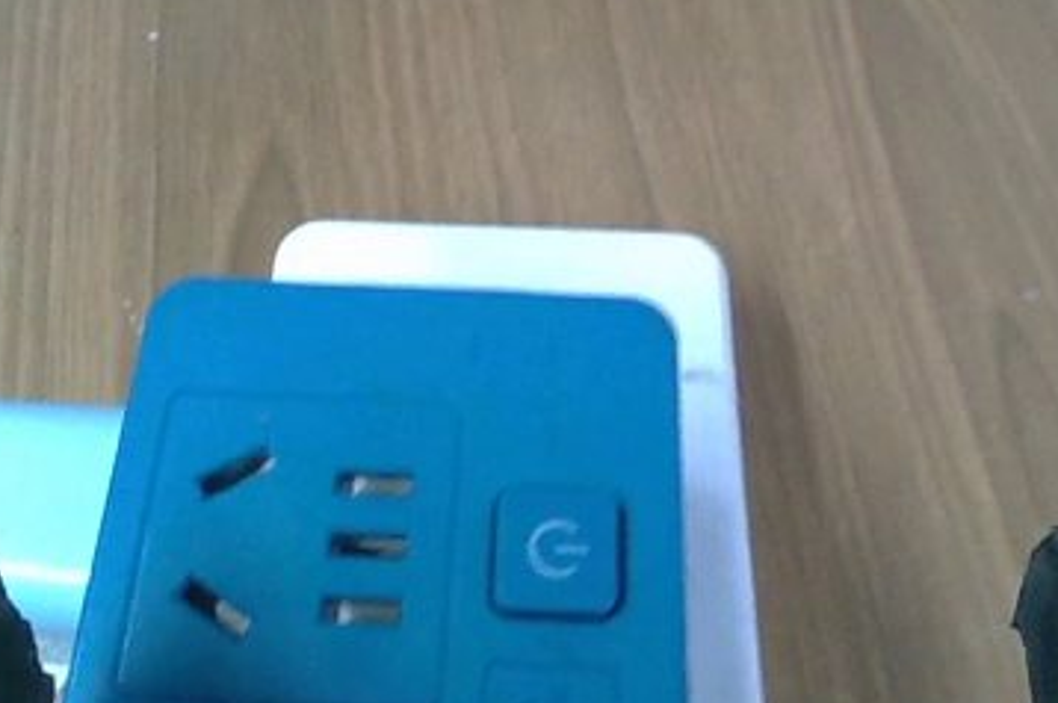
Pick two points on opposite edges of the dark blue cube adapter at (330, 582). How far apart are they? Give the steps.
Real size ≈ 5.7 cm
Edge pixels: (93, 570), (681, 600)
Size in pixels = √((681 - 93)² + (600 - 570)²) = 589 px
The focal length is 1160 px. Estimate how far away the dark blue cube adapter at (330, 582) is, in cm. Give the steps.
Distance = focal length × real size / size in pixels = 1160 × 5.7 / 589 = 11.2 cm
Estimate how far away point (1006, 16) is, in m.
0.28
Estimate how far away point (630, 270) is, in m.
0.20
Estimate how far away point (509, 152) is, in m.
0.25
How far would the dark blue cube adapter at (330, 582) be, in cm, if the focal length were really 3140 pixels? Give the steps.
Distance = focal length × real size / size in pixels = 3140 × 5.7 / 589 = 30.4 cm
